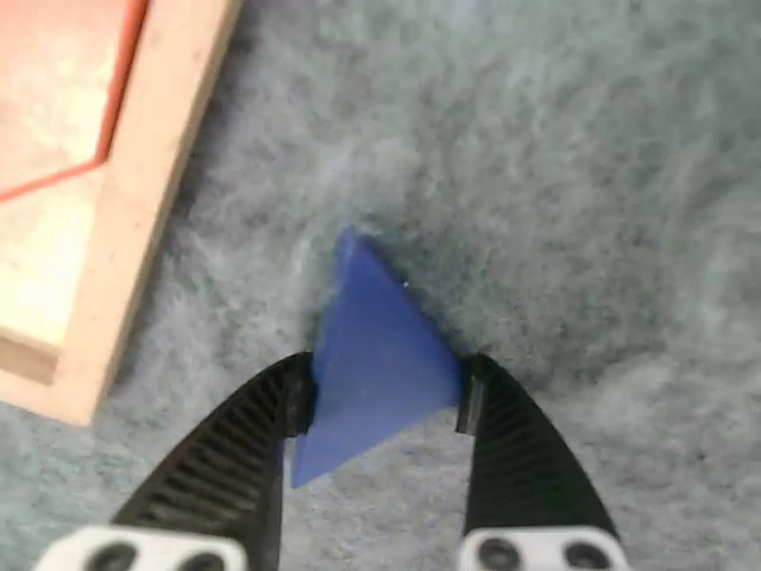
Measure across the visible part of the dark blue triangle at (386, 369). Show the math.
Physical span ≈ 3.1 cm
Edge pixels: (311, 356), (459, 383)
Span in pixels = sqrt((459 - 311)^2 + (383 - 356)^2) = 150 px
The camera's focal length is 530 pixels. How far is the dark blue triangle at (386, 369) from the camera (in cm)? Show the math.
Distance = focal length * physical span / span in pixels = 530 * 3.1 / 150 = 11.0 cm
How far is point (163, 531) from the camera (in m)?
0.076
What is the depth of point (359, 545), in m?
0.150
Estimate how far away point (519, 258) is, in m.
0.101
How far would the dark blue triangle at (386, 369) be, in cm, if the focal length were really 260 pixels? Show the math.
Distance = focal length * physical span / span in pixels = 260 * 3.1 / 150 = 5.4 cm
